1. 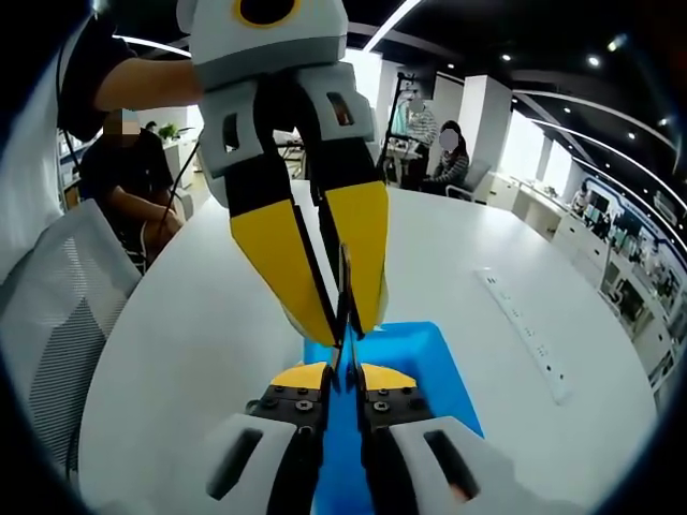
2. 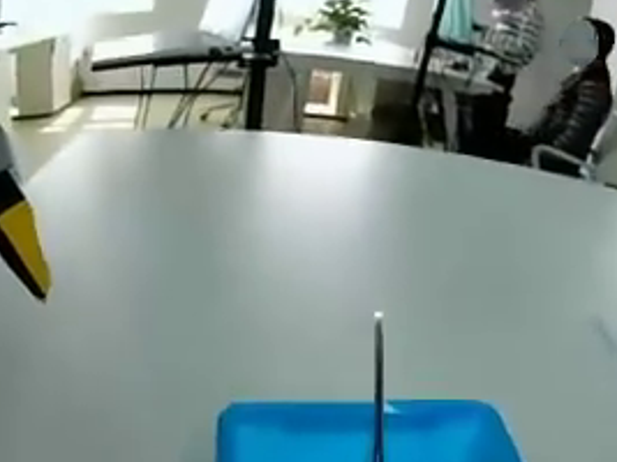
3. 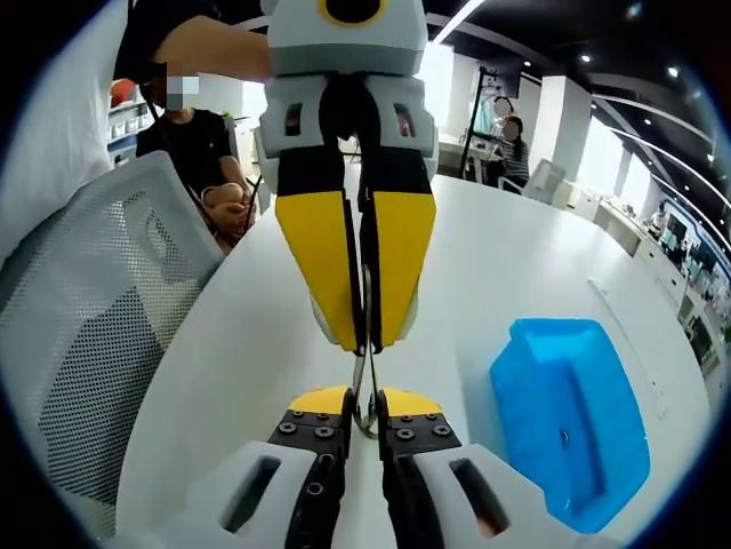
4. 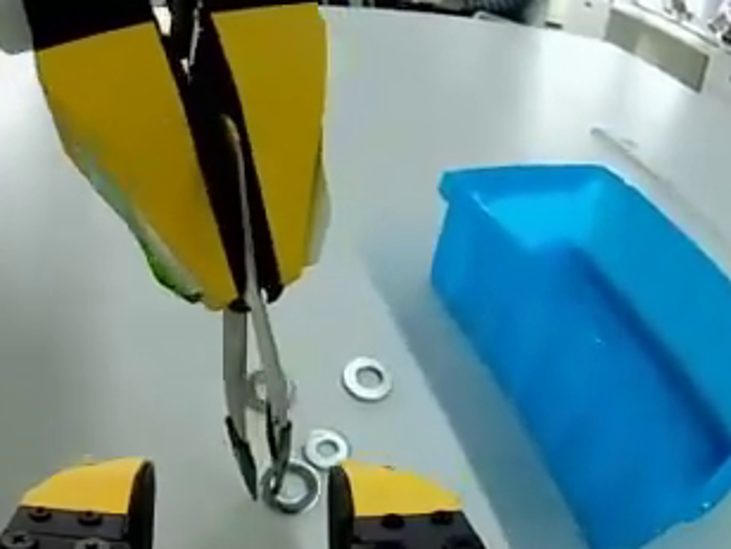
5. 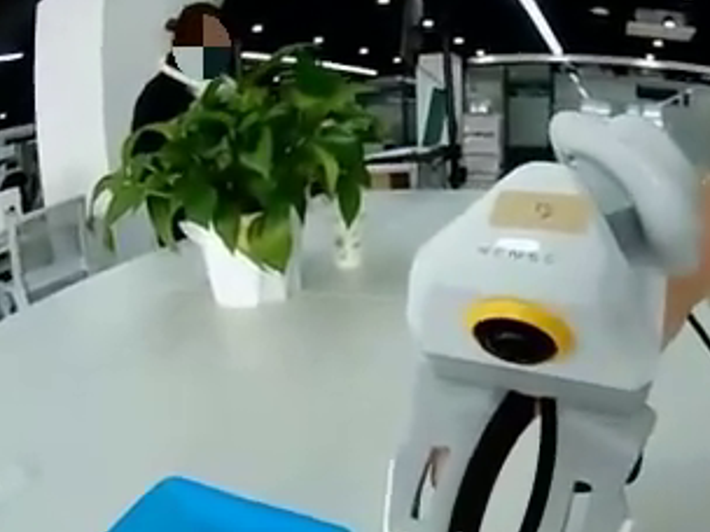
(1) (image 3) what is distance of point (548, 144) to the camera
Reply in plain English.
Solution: Seen from the camera, point (548, 144) lies at a depth of 260 centimetres.
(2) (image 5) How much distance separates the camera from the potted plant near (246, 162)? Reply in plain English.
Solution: Measured from the camera, the potted plant near (246, 162) is 51 centimetres away.
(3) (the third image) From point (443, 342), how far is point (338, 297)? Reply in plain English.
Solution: As the crow flies, point (443, 342) to point (338, 297) is 15 centimetres.
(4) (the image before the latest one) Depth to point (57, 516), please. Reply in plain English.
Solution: The estimated depth of point (57, 516) from the camera is 7 centimetres.
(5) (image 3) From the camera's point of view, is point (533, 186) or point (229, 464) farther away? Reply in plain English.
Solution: Comparing point (533, 186) and point (229, 464), the more distant object is point (533, 186).
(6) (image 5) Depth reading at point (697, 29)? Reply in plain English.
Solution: Judging by eye, point (697, 29) is 418 centimetres from the camera.
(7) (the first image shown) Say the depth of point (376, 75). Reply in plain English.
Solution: Looking through the camera, point (376, 75) is about 307 centimetres away.
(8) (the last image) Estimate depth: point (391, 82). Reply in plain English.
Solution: The distance from the camera to point (391, 82) is 525 centimetres.
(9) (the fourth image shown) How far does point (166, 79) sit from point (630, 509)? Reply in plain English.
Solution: Measured point to point, point (630, 509) and point (166, 79) are 17 centimetres apart.
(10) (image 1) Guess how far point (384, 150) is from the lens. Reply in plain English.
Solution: The distance from the camera to point (384, 150) is 170 centimetres.
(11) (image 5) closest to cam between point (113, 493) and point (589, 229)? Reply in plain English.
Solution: Looking at point (113, 493) and point (589, 229), the camera sits closer to point (589, 229).
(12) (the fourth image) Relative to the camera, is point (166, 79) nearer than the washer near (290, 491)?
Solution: Yes.
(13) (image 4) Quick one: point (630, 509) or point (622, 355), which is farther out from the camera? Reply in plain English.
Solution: Checking point (622, 355) against point (630, 509), the farther from the camera turns out to be point (622, 355).
